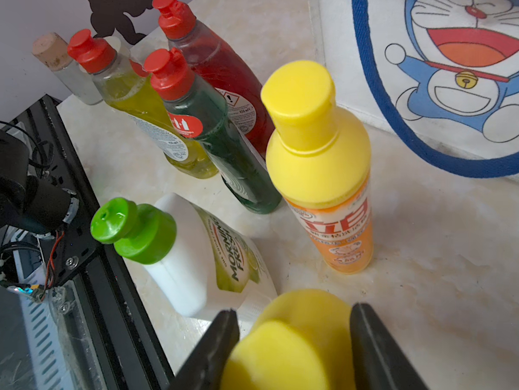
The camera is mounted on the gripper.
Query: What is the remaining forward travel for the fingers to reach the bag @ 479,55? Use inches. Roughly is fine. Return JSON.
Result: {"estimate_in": 8}
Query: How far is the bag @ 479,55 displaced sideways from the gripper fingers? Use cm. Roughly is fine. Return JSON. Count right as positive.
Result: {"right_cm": 16}
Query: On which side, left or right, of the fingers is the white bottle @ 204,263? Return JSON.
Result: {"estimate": "left"}
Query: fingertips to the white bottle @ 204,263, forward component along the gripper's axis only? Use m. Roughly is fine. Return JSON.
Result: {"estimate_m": 0.08}
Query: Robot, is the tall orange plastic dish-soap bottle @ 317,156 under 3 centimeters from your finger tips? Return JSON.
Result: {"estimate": false}
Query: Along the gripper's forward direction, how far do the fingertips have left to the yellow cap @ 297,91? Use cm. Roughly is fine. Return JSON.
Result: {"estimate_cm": 5}
